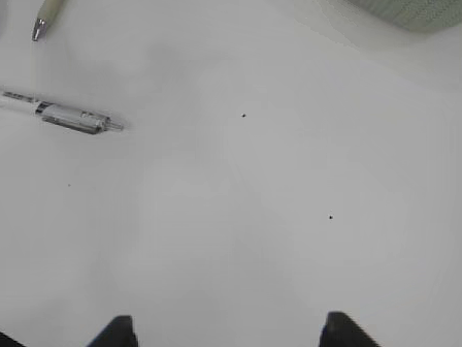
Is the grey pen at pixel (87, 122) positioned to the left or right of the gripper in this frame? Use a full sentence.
Aligning the TCP with the grey pen at pixel (87, 122) requires a shift to the left.
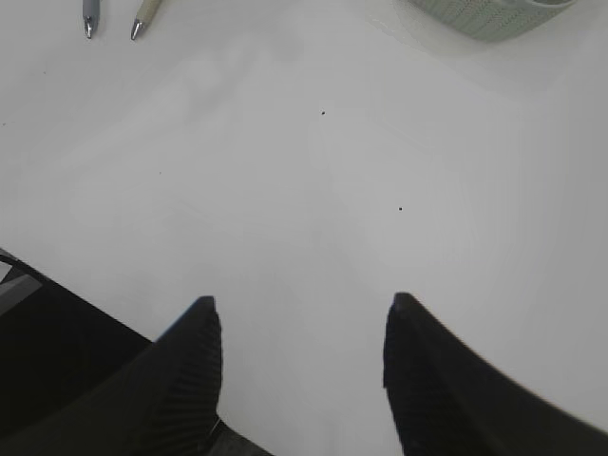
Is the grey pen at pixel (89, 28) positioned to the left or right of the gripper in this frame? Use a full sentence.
Aligning the TCP with the grey pen at pixel (89, 28) requires a shift to the left.
